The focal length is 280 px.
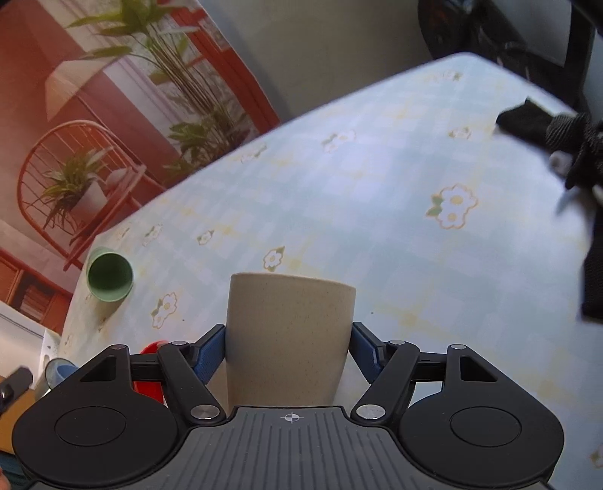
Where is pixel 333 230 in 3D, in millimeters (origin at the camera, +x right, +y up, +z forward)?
(37, 28, 235)

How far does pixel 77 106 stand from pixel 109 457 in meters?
0.920

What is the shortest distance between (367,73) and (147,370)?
1398 mm

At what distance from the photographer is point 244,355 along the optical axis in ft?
0.366

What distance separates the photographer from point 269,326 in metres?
0.108

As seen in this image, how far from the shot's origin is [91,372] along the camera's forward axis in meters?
0.066

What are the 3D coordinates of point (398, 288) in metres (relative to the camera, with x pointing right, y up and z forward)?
(0.074, -0.017, 0.181)

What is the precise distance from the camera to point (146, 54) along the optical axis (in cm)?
58.9

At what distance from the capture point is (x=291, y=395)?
107mm

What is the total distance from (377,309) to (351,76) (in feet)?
4.192

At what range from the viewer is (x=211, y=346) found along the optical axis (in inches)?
4.22

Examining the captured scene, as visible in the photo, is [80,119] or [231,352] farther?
[80,119]

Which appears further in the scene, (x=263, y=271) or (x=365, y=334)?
(x=263, y=271)

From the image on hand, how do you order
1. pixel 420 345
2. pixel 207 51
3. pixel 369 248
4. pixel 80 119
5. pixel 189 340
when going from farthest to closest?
pixel 207 51 > pixel 80 119 > pixel 189 340 > pixel 369 248 > pixel 420 345

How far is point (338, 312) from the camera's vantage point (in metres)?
0.112

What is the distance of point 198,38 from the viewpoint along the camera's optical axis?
2.131 ft

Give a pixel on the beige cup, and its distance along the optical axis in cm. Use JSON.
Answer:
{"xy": [288, 339], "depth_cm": 10.6}

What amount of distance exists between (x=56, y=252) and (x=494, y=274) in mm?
1065
